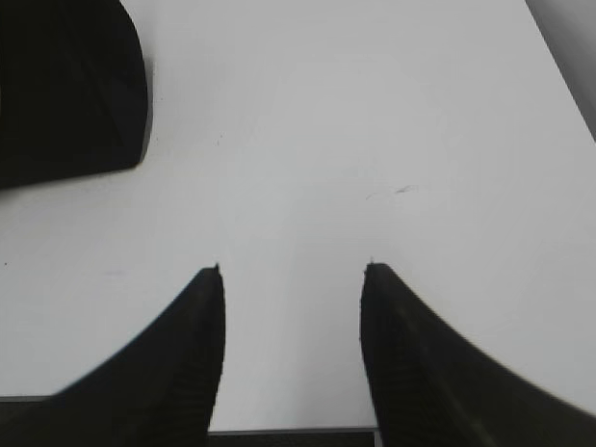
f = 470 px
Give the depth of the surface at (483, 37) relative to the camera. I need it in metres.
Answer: 0.480m or so.
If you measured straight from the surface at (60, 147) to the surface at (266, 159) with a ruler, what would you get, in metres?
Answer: Around 0.164m, point to point.
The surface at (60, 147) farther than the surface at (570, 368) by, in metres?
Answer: 0.059m, approximately.
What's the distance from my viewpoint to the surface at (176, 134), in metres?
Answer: Maybe 0.429m.
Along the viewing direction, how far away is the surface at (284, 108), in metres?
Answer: It's 0.440m away.
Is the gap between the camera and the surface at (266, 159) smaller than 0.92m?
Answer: Yep.
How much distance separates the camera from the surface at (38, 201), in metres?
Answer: Close to 0.395m.
